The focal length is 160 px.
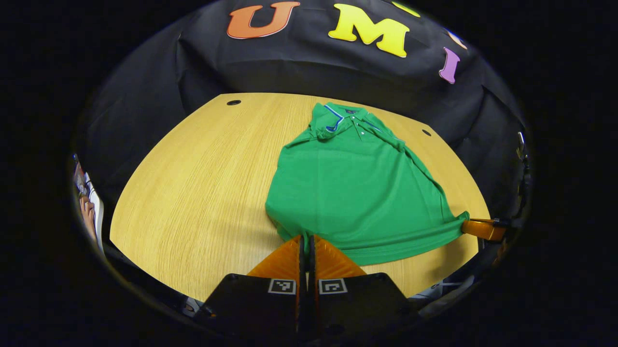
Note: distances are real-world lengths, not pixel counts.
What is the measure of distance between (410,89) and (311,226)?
74.3 centimetres

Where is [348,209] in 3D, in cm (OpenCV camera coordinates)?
(6.0, 5.8, 21.6)

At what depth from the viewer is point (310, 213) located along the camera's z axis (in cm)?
20.6

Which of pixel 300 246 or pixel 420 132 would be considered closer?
pixel 300 246

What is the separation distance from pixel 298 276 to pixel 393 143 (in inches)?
15.48

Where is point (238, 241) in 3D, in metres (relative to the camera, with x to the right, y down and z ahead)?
(-0.089, 0.097, 0.166)

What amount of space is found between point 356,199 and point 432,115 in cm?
78.9

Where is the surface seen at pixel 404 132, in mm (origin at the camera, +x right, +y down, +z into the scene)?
(342, -170, 452)

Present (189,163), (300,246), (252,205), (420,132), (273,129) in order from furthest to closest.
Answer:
1. (420,132)
2. (273,129)
3. (189,163)
4. (252,205)
5. (300,246)

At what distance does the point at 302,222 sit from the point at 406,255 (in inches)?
6.73

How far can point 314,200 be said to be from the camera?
0.221m

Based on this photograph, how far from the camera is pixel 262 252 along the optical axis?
16.2 centimetres

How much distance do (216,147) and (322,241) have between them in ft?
0.944

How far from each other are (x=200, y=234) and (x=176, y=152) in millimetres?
236

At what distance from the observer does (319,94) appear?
569 millimetres

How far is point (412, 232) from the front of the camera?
191 millimetres

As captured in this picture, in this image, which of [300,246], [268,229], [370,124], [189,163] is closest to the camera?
[300,246]

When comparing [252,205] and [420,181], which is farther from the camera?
[420,181]

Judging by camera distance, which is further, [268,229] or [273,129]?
[273,129]

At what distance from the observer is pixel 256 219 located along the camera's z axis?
0.193 meters

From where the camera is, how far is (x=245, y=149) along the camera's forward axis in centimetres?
28.6

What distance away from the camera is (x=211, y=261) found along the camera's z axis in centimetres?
13.8

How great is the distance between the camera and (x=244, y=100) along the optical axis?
1.584ft
